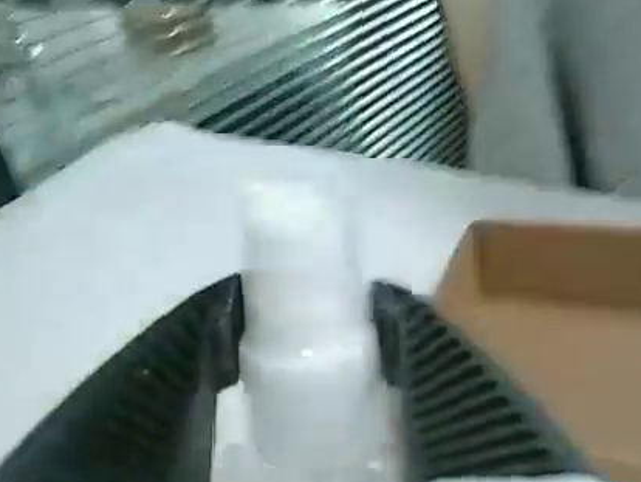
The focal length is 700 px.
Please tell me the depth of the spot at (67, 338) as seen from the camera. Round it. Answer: 20 inches
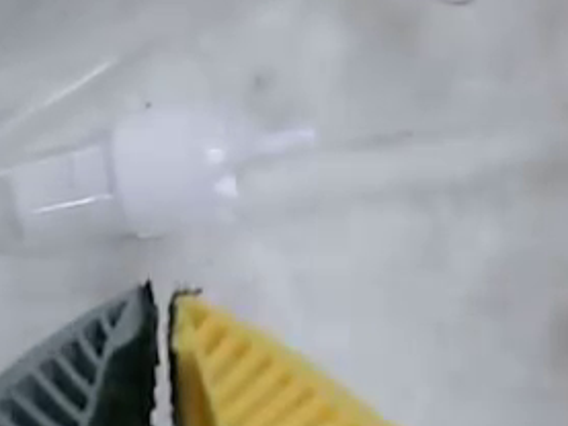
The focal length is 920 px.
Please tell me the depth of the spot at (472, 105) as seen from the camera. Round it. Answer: 7 inches
